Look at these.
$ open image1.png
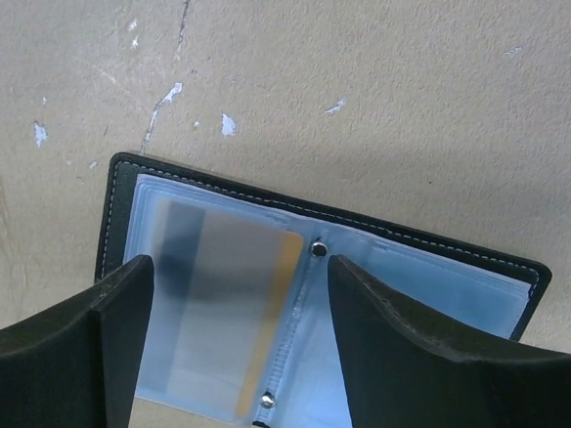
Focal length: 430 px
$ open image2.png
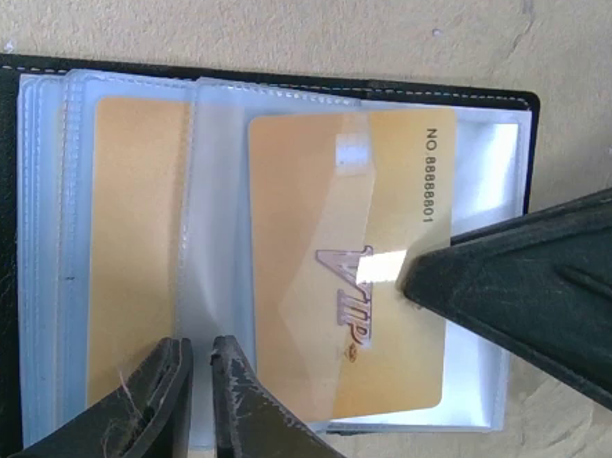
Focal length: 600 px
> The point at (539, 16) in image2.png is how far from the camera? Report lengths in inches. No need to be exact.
The camera is separated from the point at (539, 16) in image2.png by 8 inches.
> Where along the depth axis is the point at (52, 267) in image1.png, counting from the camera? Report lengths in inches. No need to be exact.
In camera coordinates, the point at (52, 267) in image1.png has a depth of 7 inches.
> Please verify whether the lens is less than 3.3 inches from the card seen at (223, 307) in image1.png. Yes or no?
No
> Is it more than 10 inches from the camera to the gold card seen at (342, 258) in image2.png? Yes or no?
No
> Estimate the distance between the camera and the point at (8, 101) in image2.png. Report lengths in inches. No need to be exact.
From the lens, the point at (8, 101) in image2.png is about 5 inches away.
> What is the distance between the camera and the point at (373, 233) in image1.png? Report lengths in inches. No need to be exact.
As far as I can tell, the point at (373, 233) in image1.png is 6 inches from the camera.
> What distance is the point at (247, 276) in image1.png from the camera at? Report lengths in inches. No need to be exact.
Seen from the camera, the point at (247, 276) in image1.png lies at a depth of 6 inches.
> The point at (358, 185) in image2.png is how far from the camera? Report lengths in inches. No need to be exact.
The camera sees the point at (358, 185) in image2.png at a depth of 6 inches.
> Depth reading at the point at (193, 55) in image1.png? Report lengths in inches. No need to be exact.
The distance from the camera to the point at (193, 55) in image1.png comes out to 5 inches.
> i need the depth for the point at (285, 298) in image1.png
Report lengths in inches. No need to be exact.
Measured from the camera, the point at (285, 298) in image1.png is 6 inches away.
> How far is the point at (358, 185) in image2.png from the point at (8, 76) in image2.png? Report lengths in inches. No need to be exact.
The segment joining the point at (358, 185) in image2.png and the point at (8, 76) in image2.png has a length of 4 inches.
